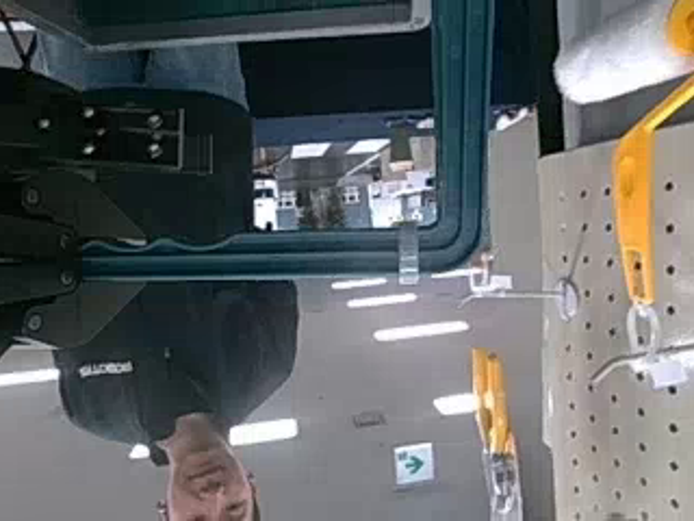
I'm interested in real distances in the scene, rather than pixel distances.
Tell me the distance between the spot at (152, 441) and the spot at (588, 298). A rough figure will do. 0.9 meters.
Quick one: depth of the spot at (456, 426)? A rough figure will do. 3.6 meters.
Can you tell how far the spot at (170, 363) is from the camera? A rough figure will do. 1.0 meters.
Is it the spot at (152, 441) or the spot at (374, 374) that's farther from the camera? The spot at (374, 374).
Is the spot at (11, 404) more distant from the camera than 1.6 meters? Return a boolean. True
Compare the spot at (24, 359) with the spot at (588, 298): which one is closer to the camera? The spot at (588, 298).
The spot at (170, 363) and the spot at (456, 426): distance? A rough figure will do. 3.1 meters.
